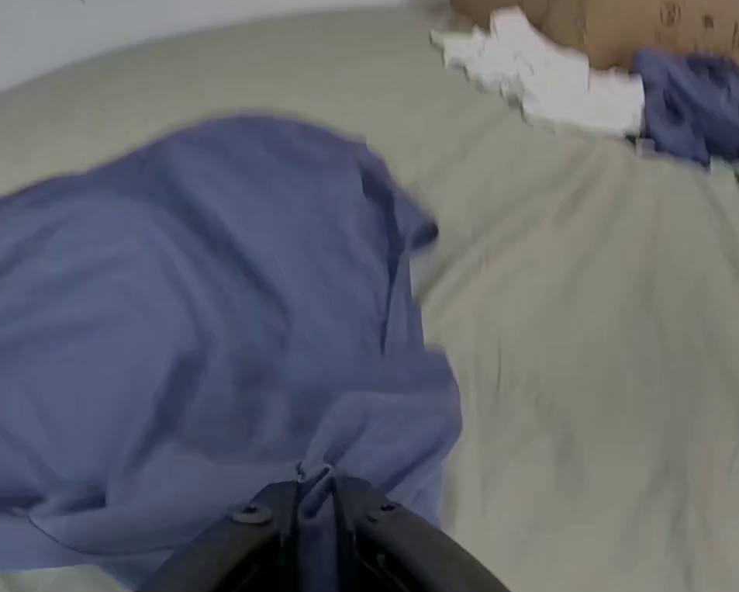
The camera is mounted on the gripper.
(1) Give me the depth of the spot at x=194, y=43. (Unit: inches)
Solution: about 30.0 inches
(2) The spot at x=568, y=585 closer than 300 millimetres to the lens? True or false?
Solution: true
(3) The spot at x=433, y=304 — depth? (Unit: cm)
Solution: about 29.2 centimetres
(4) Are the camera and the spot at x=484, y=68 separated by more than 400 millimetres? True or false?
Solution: true
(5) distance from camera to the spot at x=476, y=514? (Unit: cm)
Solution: about 20.2 centimetres
